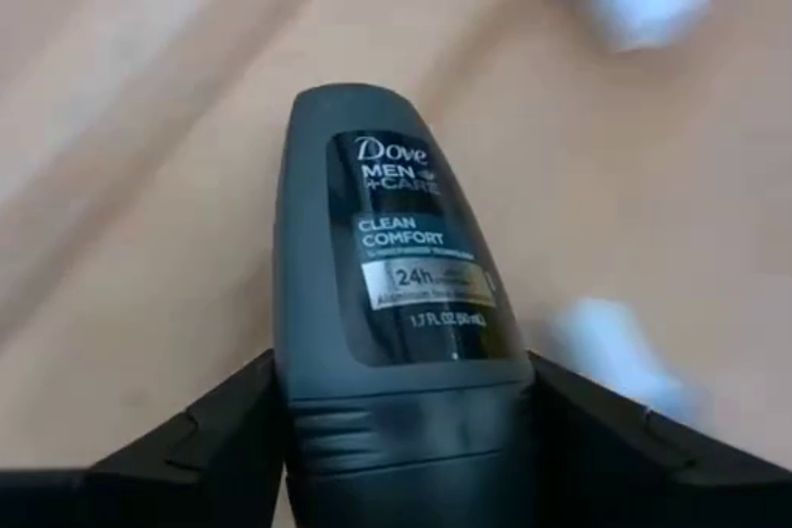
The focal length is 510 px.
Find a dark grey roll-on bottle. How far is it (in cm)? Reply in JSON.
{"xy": [407, 373], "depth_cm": 7.7}
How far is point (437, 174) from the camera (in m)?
0.10
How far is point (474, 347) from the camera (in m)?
0.08
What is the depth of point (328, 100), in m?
0.10
